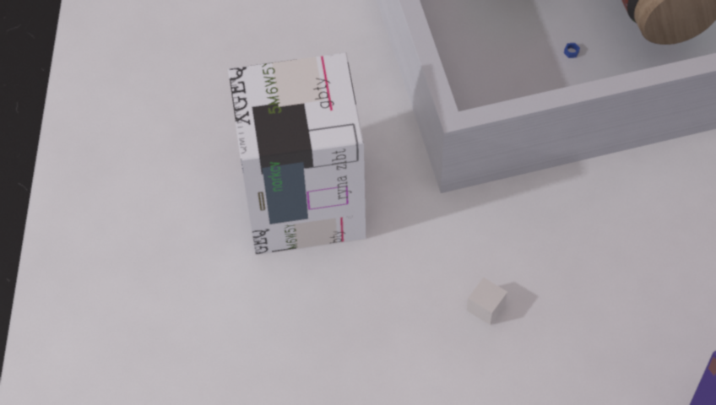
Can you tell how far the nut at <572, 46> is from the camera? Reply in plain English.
The depth at the nut at <572, 46> is 107.6 centimeters.

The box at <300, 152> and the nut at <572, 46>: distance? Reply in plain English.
The Euclidean distance from the box at <300, 152> to the nut at <572, 46> measures 26.2 centimeters.

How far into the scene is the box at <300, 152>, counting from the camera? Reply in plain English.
The estimated depth of the box at <300, 152> from the camera is 90.5 centimeters.

